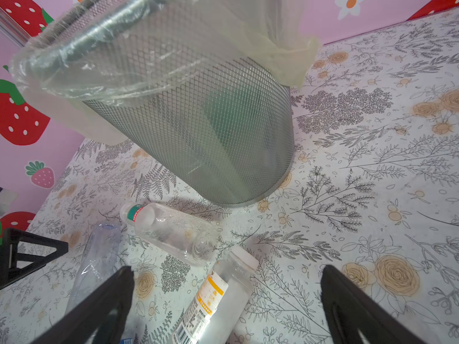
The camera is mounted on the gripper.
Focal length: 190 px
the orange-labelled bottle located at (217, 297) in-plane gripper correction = Left 1.3 cm, down 14.1 cm
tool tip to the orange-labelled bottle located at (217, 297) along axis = 7.8 cm
